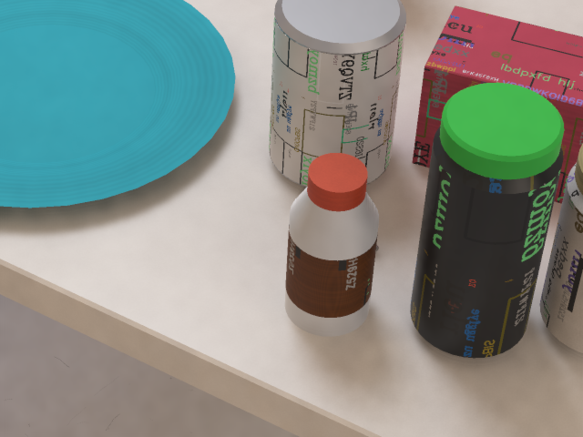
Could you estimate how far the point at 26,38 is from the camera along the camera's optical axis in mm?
994

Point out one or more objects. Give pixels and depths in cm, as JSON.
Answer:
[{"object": "can", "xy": [334, 82], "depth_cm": 84.4}]

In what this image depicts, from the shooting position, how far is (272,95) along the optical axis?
2.909ft

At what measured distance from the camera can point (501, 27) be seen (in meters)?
0.904

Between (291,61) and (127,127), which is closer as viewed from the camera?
(291,61)

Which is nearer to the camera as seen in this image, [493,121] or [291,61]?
[493,121]

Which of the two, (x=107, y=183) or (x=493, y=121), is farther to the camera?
(x=107, y=183)

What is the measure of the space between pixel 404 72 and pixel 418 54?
0.022 meters

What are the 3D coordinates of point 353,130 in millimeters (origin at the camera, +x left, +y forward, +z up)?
(-35, 869, 50)

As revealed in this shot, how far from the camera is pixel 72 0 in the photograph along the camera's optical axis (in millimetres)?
1016

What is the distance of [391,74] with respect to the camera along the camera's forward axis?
858mm

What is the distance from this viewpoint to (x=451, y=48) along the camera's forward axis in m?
0.887

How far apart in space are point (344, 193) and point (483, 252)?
0.074 m

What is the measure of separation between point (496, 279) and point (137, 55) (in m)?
0.328

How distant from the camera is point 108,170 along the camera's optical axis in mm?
895

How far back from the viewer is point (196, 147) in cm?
90.7

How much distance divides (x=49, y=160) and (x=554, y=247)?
1.002ft

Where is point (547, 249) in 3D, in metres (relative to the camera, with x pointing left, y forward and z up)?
(-0.147, 0.878, -0.018)
